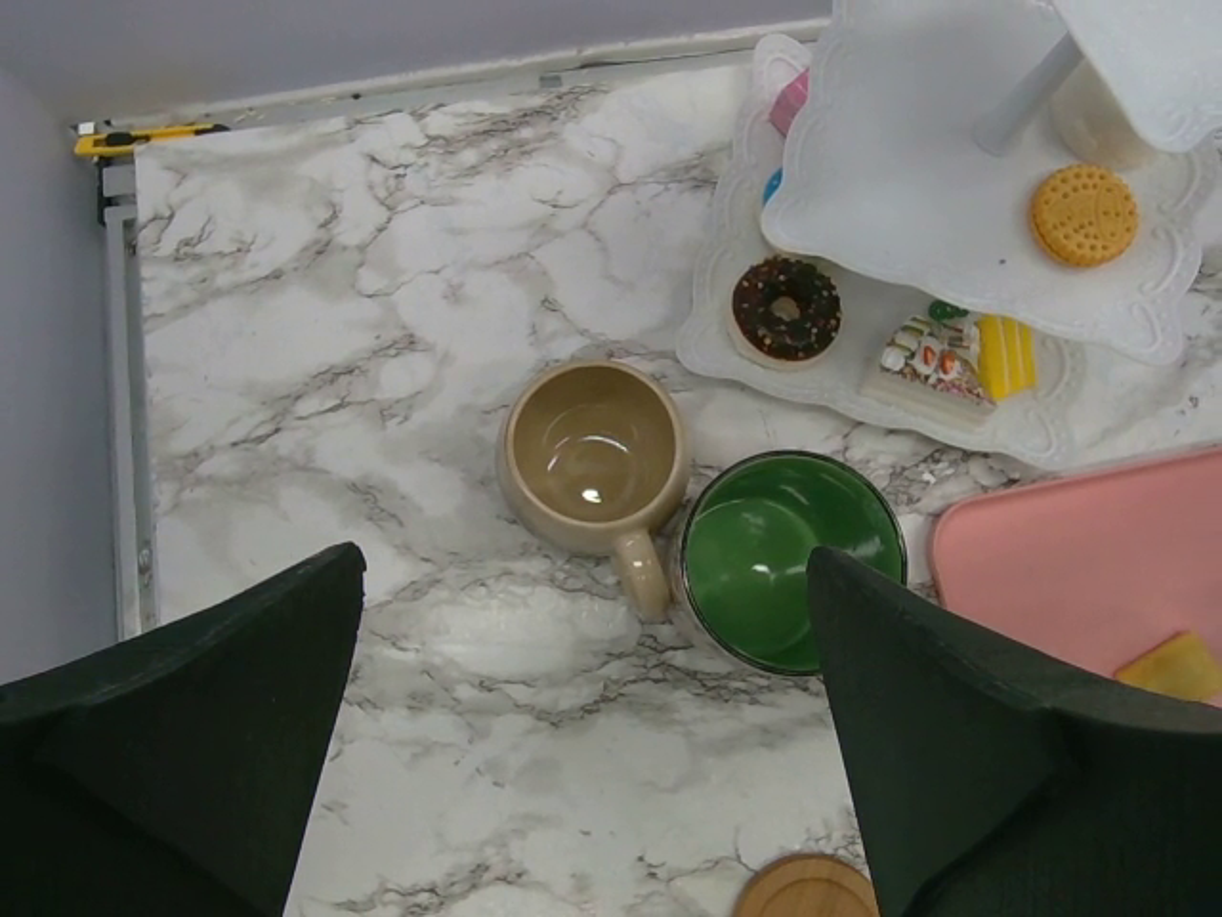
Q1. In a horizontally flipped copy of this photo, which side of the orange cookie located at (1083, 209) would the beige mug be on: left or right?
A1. right

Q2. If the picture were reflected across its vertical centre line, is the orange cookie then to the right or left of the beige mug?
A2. left

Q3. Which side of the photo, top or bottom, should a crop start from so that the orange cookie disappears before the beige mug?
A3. top

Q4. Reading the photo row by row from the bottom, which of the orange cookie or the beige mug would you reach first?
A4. the beige mug

